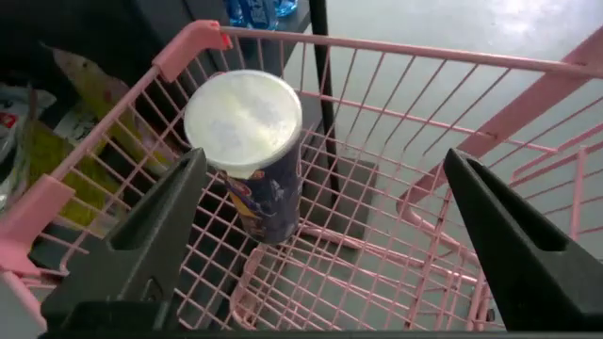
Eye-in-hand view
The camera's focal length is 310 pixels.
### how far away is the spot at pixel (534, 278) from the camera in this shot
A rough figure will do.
3 in

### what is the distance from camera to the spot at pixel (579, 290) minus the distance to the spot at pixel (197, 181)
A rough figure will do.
-2 in

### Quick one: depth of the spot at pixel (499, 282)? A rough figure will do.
3 in

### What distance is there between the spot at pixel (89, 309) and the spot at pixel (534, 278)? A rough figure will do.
4 in

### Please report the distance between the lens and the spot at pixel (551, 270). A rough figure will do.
3 in

